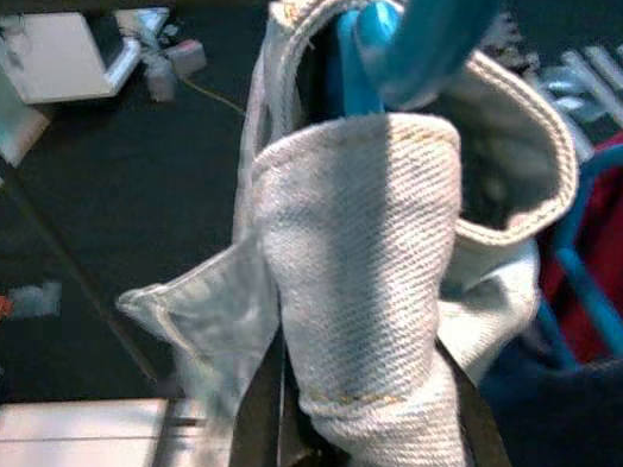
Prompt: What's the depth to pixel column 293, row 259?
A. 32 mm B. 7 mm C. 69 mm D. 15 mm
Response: C

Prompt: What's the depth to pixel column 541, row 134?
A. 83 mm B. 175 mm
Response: A

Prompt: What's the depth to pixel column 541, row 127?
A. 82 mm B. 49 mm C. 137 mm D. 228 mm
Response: A

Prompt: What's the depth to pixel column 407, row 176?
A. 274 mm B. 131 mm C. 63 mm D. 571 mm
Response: C

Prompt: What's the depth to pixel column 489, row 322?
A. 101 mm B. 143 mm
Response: A

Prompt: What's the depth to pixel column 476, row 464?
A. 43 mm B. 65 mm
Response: B

